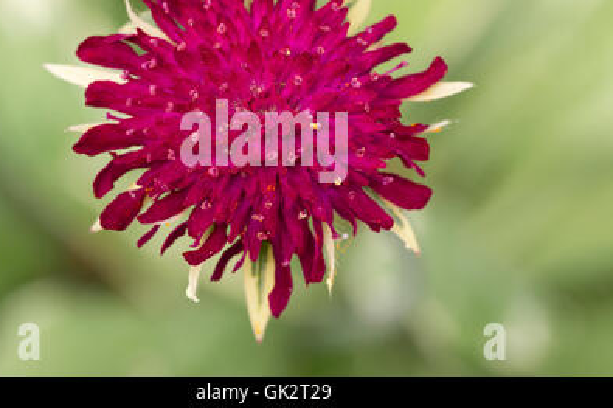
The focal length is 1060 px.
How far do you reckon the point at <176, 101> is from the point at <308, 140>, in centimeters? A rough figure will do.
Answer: Approximately 1 centimeter.
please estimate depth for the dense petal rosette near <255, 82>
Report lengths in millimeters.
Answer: Approximately 81 millimeters.
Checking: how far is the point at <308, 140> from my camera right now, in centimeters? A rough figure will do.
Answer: Approximately 8 centimeters.
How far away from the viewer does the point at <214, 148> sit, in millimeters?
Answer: Approximately 79 millimeters.
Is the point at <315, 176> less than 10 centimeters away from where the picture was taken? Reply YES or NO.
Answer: YES.
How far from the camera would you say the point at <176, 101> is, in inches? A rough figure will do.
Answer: Approximately 3 inches.
